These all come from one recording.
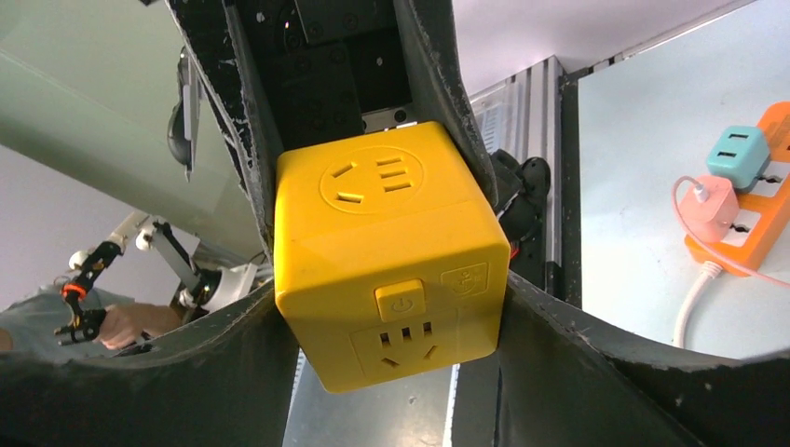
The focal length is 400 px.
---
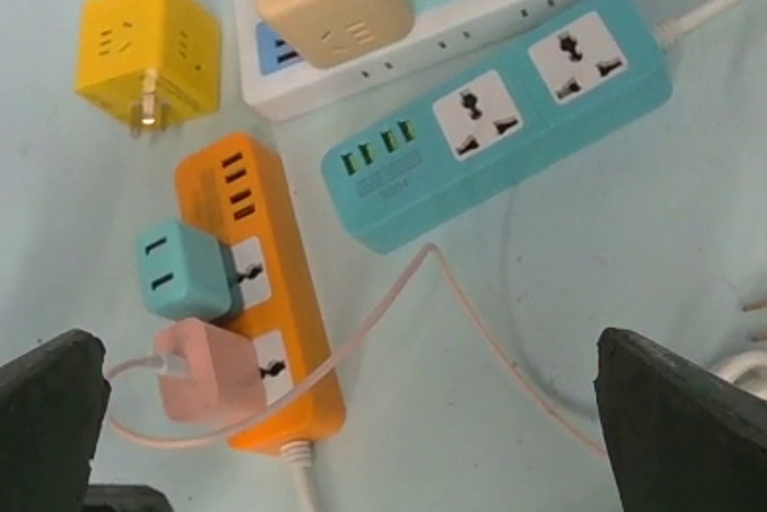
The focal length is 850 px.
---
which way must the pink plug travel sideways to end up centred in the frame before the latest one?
left
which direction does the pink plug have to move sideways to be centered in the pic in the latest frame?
right
